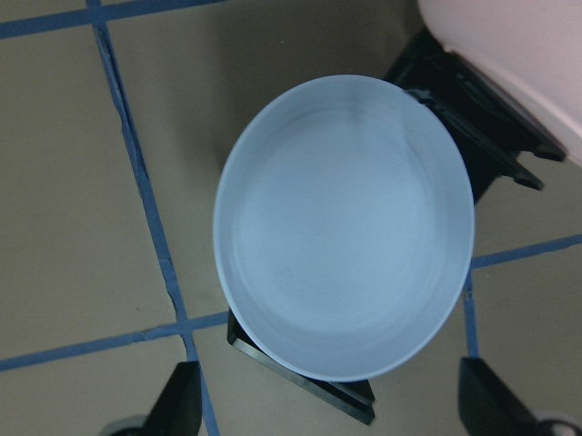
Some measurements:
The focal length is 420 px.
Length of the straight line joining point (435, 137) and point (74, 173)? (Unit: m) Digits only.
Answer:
0.261
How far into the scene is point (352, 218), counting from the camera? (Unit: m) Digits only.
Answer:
0.313
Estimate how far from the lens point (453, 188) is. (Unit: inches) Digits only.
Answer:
12.5
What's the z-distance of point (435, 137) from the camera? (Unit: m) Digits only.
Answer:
0.295
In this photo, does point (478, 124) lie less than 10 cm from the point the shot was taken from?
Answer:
no
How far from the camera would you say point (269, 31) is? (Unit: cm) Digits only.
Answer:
30.2
